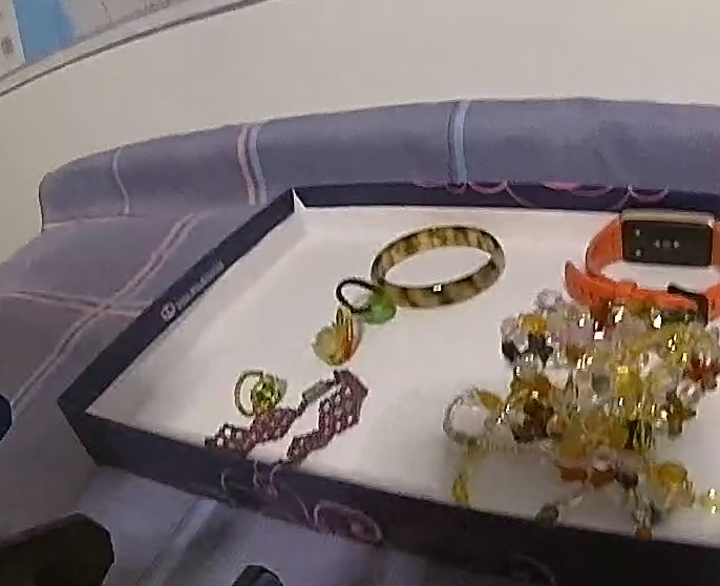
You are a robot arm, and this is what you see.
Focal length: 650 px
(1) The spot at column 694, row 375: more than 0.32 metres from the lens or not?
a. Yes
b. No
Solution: b. No
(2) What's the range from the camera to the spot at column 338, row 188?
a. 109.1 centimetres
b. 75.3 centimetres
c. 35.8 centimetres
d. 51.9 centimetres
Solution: c. 35.8 centimetres
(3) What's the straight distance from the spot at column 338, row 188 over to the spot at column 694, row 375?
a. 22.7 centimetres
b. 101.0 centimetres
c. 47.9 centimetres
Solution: a. 22.7 centimetres
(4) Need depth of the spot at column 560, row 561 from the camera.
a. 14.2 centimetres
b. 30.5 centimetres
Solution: a. 14.2 centimetres
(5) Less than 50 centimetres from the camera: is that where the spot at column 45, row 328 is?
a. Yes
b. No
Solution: a. Yes
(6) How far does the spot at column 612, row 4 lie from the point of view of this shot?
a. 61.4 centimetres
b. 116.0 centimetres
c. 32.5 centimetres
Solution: c. 32.5 centimetres
